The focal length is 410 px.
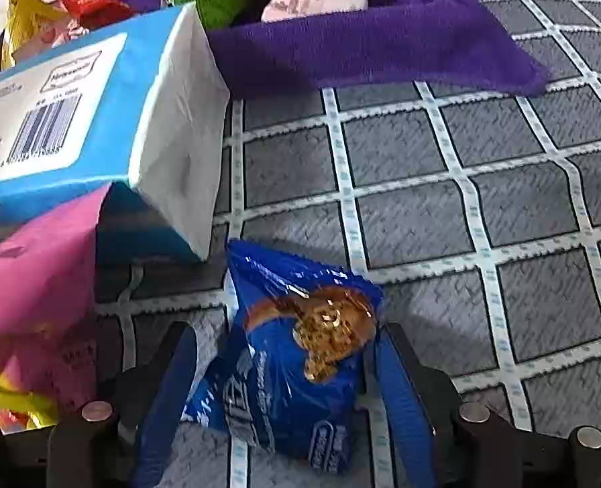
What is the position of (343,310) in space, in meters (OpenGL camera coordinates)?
(0.012, -0.019, -0.113)

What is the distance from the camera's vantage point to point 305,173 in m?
0.16

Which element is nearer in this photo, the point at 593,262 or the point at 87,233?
the point at 87,233

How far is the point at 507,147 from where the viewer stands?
146 mm

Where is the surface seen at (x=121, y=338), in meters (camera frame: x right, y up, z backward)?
(-0.065, -0.036, -0.140)

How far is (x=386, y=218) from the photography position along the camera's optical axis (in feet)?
0.47

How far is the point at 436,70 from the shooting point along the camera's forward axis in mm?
164

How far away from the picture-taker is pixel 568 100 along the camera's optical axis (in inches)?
5.88

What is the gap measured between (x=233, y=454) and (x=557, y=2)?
0.28 meters

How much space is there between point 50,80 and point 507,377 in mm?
193

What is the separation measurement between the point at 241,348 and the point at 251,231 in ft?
0.17

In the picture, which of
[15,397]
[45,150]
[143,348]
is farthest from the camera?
[143,348]

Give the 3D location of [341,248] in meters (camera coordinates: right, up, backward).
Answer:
(0.014, -0.002, -0.140)

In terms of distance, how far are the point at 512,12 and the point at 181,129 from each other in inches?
7.53

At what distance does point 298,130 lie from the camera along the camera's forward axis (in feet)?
0.56

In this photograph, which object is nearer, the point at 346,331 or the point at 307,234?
the point at 346,331

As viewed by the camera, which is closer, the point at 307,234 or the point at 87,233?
the point at 87,233

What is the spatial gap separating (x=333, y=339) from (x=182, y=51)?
0.11 meters

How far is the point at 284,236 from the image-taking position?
0.15 metres

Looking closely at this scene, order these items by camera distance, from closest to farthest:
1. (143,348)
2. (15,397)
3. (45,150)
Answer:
(15,397) → (45,150) → (143,348)

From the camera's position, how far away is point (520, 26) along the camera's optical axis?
0.579ft

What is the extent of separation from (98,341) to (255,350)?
0.07 meters

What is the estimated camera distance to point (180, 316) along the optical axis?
139mm
